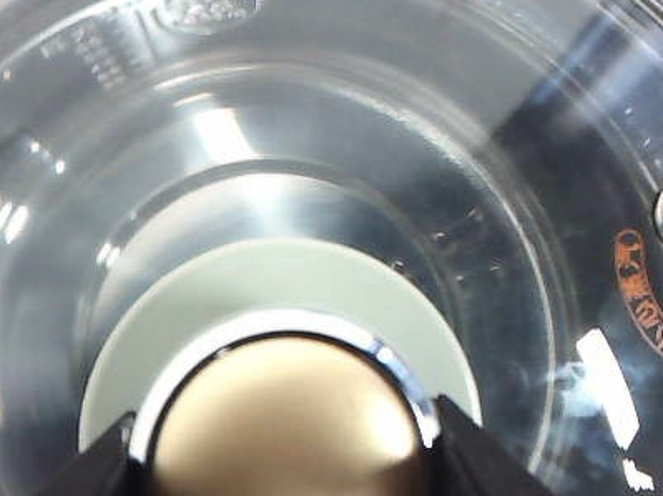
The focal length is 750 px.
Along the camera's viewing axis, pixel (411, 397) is 11.5 centimeters out.
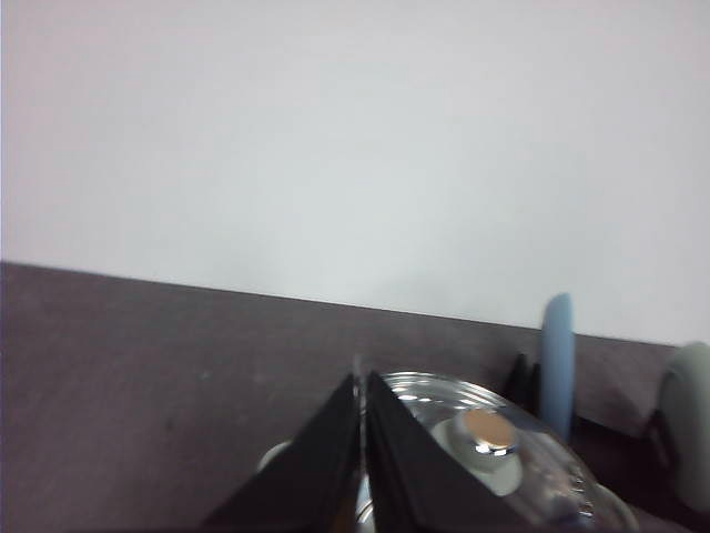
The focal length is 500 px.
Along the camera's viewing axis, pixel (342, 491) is 8.6 centimeters out.
